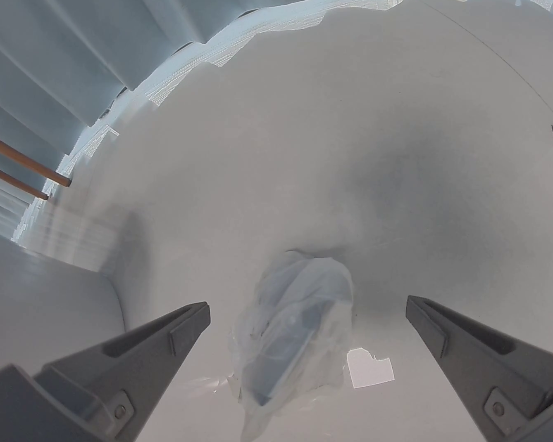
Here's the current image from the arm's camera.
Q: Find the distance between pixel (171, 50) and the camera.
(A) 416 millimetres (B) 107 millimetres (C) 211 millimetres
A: A
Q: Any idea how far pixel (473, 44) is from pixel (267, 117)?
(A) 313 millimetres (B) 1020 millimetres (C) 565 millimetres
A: A
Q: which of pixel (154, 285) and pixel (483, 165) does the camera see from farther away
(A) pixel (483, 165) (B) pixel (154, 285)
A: B
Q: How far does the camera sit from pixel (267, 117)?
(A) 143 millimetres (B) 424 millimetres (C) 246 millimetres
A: C
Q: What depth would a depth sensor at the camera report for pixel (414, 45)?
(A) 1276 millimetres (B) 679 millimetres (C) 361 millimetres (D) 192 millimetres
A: D
